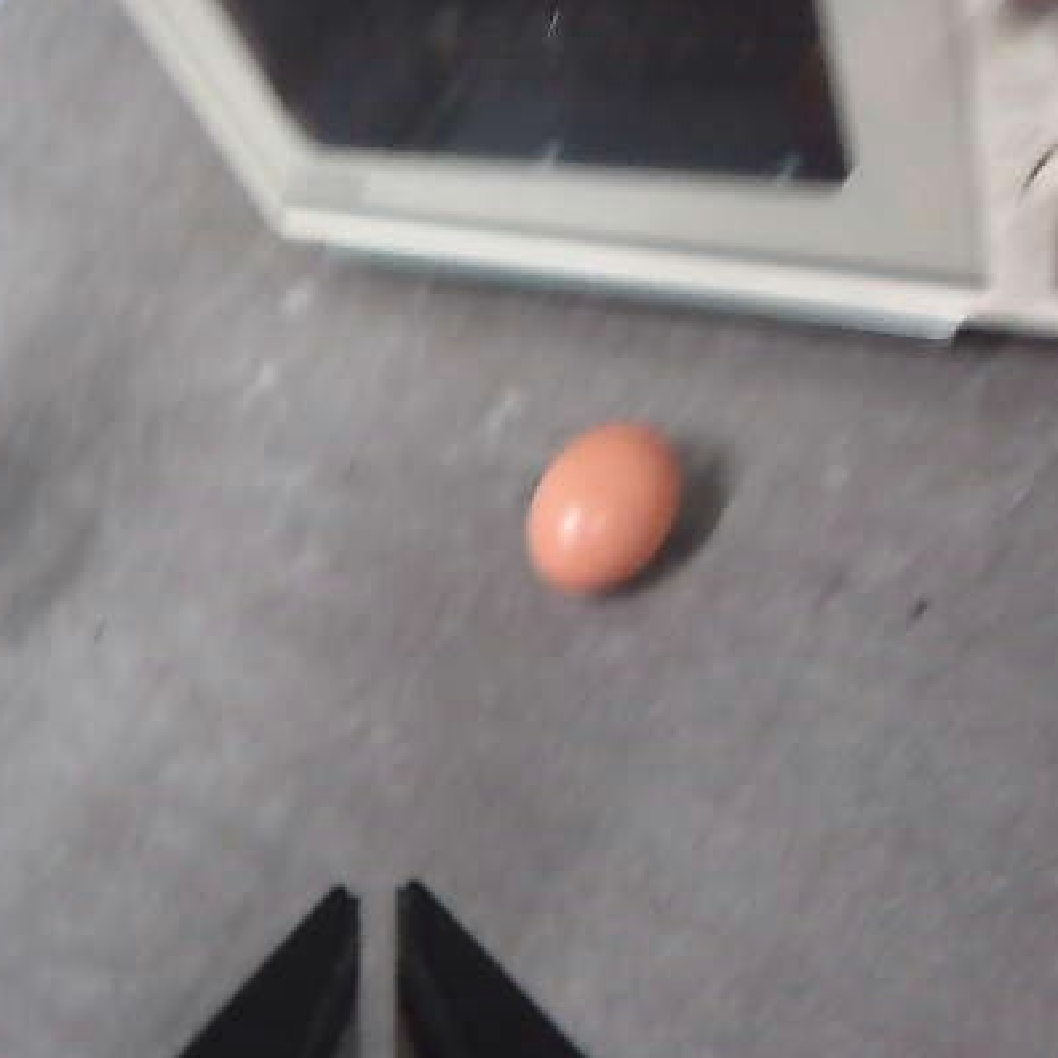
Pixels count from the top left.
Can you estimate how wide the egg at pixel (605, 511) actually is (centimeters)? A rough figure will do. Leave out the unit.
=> 5
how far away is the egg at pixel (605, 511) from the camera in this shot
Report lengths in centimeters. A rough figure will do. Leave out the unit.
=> 36
